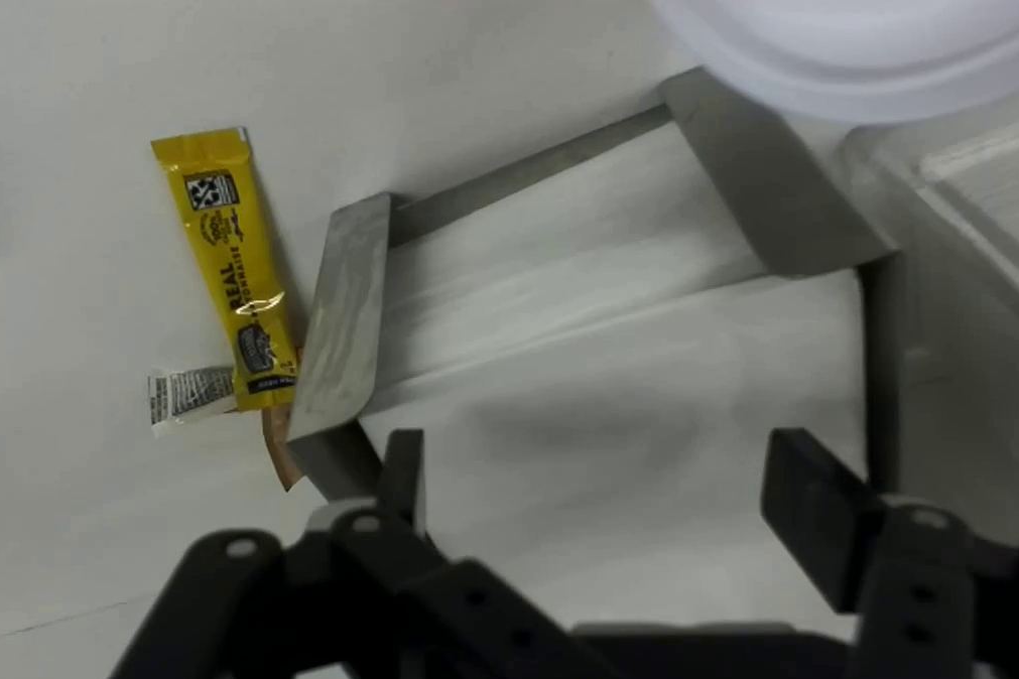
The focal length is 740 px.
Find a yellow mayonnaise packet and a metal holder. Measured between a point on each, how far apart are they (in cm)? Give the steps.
Yellow mayonnaise packet: pixel (204, 159), depth: about 24.0 cm
Metal holder: pixel (808, 235), depth: about 16.1 cm
Offset in the image plane: about 16.4 cm
Depth offset = 24.0 - 16.1 = 7.9 cm
Distance = sqrt(offset in the image plane^2 + depth offset^2) = sqrt(16.4^2 + 7.9^2) = 18.2 cm
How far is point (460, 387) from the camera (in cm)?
18.7
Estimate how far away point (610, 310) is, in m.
0.182
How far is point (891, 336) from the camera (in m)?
0.164
